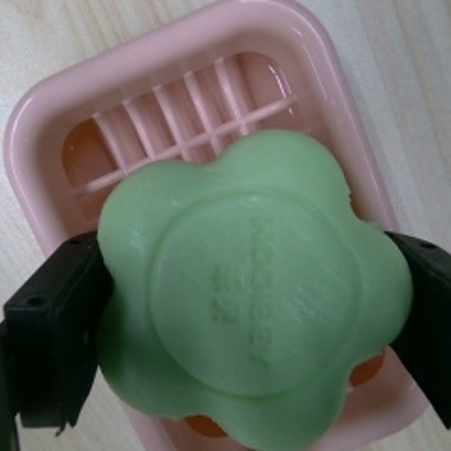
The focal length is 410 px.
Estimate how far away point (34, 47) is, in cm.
12.5
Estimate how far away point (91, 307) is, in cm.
7.7
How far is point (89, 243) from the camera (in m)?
0.095
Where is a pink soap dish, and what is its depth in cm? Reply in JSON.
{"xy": [230, 74], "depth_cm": 11.4}
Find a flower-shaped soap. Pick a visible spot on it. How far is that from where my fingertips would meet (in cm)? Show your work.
Where the fingertips would meet: pixel (236, 249), depth: about 11.2 cm
Flower-shaped soap: pixel (264, 290), depth: about 6.9 cm
Ahead = object depth - fingertip depth = 6.9 - 11.2 = -4.3 cm
Right of the fingertips: about 0.1 cm
Down from the fingertips: about 0.4 cm
Total distance = sqrt(ahead^2 + right^2 + down^2) = sqrt((-4.3)^2 + 0.1^2 + 0.4^2) = 4.3 cm
